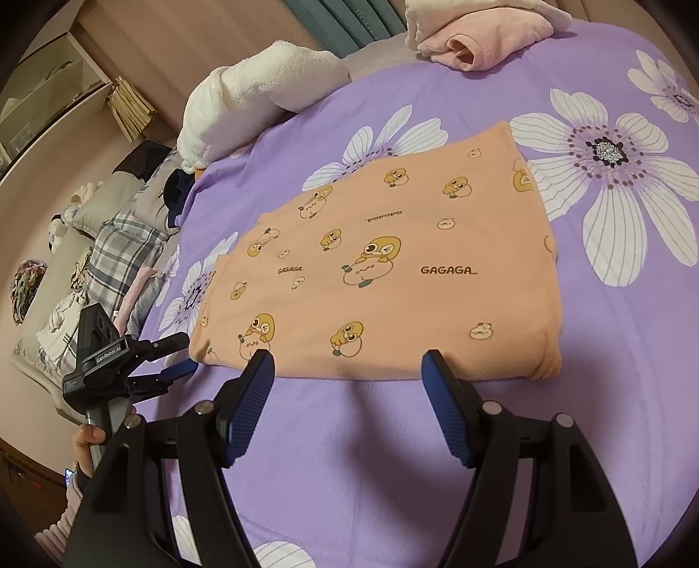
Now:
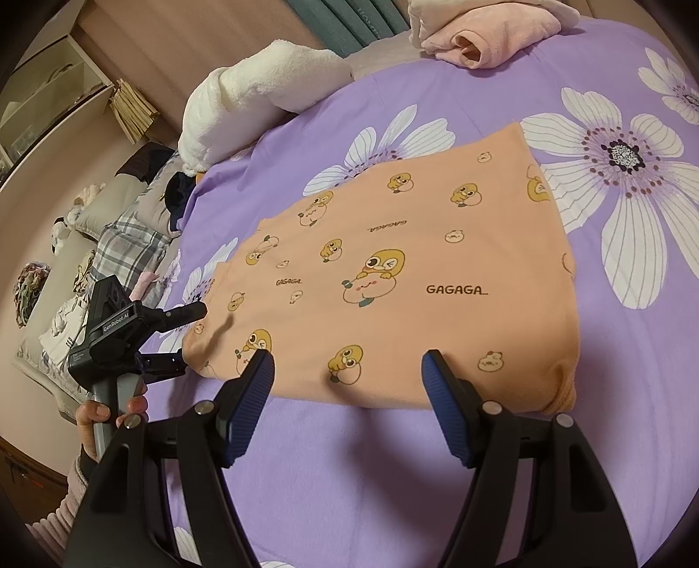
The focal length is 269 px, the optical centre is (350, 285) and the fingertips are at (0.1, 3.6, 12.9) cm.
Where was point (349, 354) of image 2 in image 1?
[350, 329]
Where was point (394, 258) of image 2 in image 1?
[391, 244]
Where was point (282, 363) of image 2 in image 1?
[285, 343]
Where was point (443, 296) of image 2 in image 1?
[436, 276]
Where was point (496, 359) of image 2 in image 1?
[486, 329]
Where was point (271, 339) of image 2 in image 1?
[274, 322]
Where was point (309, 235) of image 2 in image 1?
[309, 226]
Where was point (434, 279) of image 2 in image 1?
[428, 261]
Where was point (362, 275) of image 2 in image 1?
[361, 260]
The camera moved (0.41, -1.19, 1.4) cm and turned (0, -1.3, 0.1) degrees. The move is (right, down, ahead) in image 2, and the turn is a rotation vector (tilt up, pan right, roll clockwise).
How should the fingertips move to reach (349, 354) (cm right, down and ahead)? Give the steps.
Match in image 1: (350, 329)
Lens distortion: small
Without the rotation = (350, 329) rotated by (0, 1.3, -0.1) degrees = (356, 329)
Disparity in y = 329 - 354 = -25 px
Pixels from centre = 329 - 285 = 44 px
Depth = (focal length * move down - pixels from centre * move ahead) / disparity = (269 * (-1.19) - 44 * 1.4) / (-25) = (-320.11 - 61.6) / (-25) = -381.71 / (-25) = 15.3 cm
Right of the camera = (x - centre x) * depth / focal length = (349 - 350) * 15.3 / 269 = -0.1 cm
Down from the camera = (y - centre y) * depth / focal length = (354 - 285) * 15.3 / 269 = 3.9 cm
From the fingertips = (right, down, depth) - fingertips = (-0.1, 3.9, 15.3) - (0.1, 3.6, 12.9) = (-0.2, 0.3, 2.4) cm
Between the fingers? no
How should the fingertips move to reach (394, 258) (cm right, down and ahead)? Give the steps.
Match in image 1: (391, 244)
Lens distortion: small
Without the rotation = (391, 244) rotated by (0, 1.3, -0.1) degrees = (397, 244)
Disparity in y = 244 - 258 = -14 px
Pixels from centre = 244 - 285 = -41 px
Depth = (focal length * move down - pixels from centre * move ahead) / disparity = (269 * (-1.19) - (-41) * 1.4) / (-14) = (-320.11 - (-57.4)) / (-14) = -262.71 / (-14) = 18.8 cm
Right of the camera = (x - centre x) * depth / focal length = (394 - 350) * 18.8 / 269 = 3.1 cm
Down from the camera = (y - centre y) * depth / focal length = (258 - 285) * 18.8 / 269 = -1.9 cm
From the fingertips = (right, down, depth) - fingertips = (3.1, -1.9, 18.8) - (0.1, 3.6, 12.9) = (3.0, -5.5, 5.9) cm
Between the fingers? no
